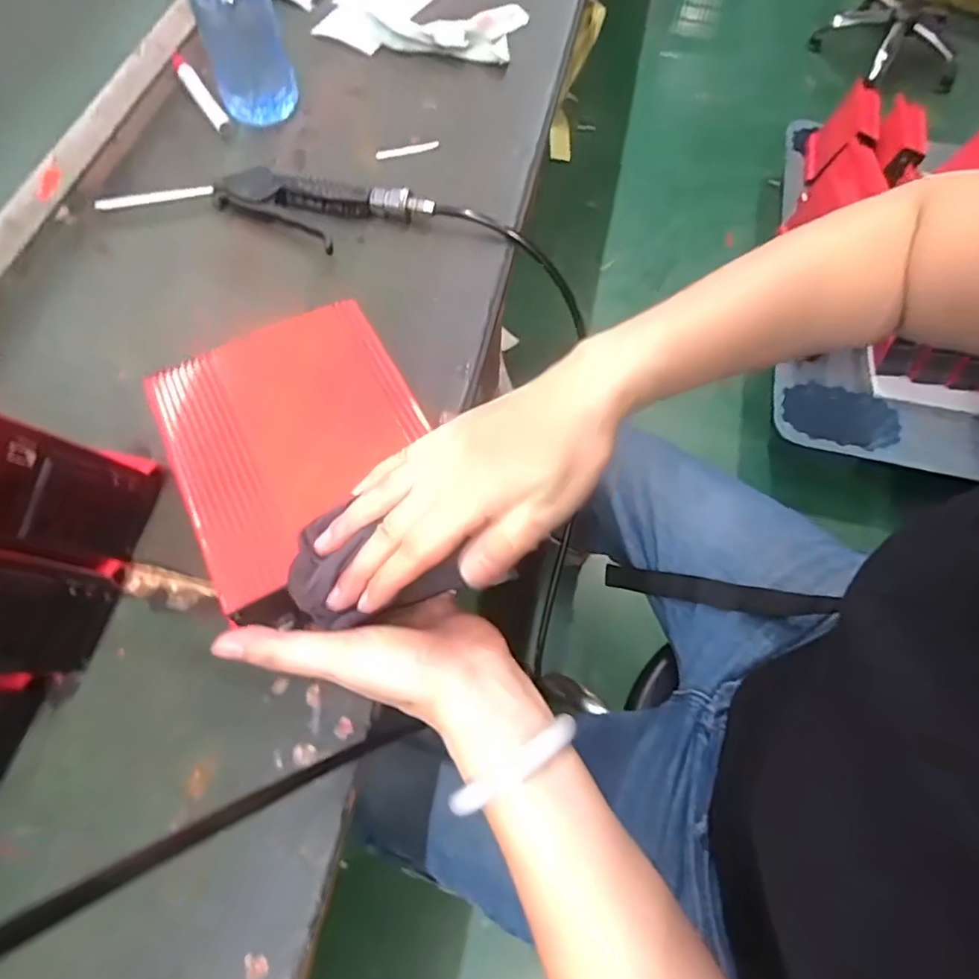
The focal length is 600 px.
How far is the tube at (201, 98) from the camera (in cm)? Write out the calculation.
Opposite edges: (172, 56), (228, 132)
Actual size ≈ 9.1 cm
Size in pixels = √((228 - 172)² + (132 - 56)²) = 94 px
Depth = focal length · actual size / size in pixels = 600 · 9.1 / 94 = 58.1 cm
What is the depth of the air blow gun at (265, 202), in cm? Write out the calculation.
Opposite edges: (95, 202), (435, 212)
Actual size ≈ 29.0 cm
Size in pixels = √((435 - 95)² + (212 - 202)²) = 340 px
Depth = focal length · actual size / size in pixels = 600 · 29.0 / 340 = 51.2 cm
